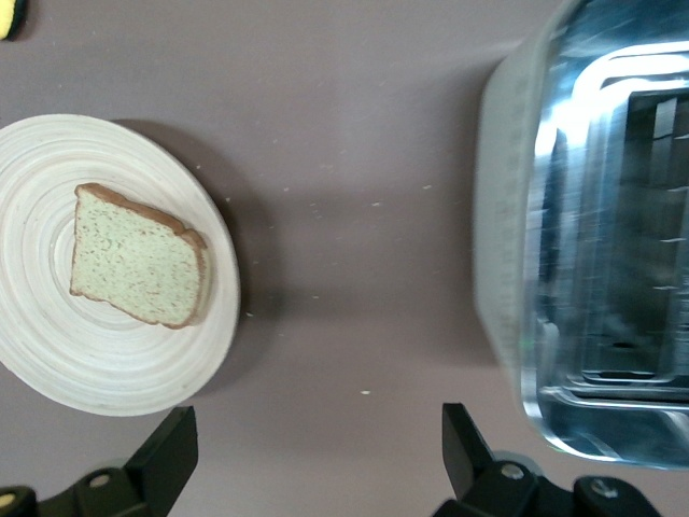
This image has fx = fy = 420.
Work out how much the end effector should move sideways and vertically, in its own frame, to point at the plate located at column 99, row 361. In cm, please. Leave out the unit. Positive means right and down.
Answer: [-26.0, 8.6]
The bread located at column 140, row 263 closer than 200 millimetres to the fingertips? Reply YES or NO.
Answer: NO.
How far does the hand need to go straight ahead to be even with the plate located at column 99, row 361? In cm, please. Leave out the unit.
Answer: 28.8
